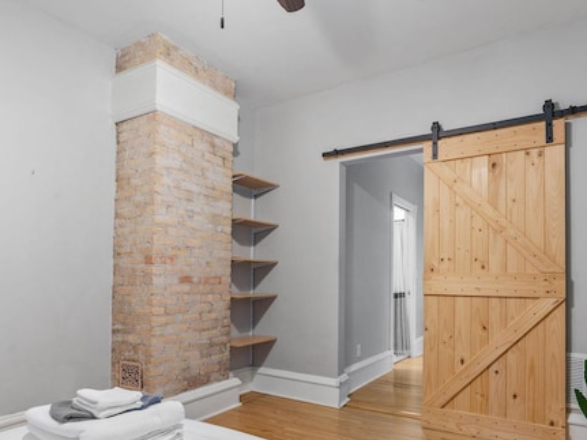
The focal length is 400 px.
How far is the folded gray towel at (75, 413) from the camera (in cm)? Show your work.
Edge pixels: (51, 417), (91, 413)
Actual size ≈ 13.0 cm
Apparent size = √((91 − 51)² + (417 − 413)²) = 40 px
Distance from the camera = focal length × actual size ÷ apparent size = 400 × 13.0 ÷ 40 = 130.0 cm
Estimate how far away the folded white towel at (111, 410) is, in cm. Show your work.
Edge pixels: (73, 405), (142, 403)
Actual size ≈ 23.6 cm
Apparent size = √((142 − 73)² + (405 − 403)²) = 69 px
Distance from the camera = focal length × actual size ÷ apparent size = 400 × 23.6 ÷ 69 = 136.8 cm
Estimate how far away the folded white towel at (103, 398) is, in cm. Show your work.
Edge pixels: (71, 399), (141, 397)
Actual size ≈ 24.3 cm
Apparent size = √((141 − 71)² + (399 − 397)²) = 70 px
Distance from the camera = focal length × actual size ÷ apparent size = 400 × 24.3 ÷ 70 = 138.9 cm
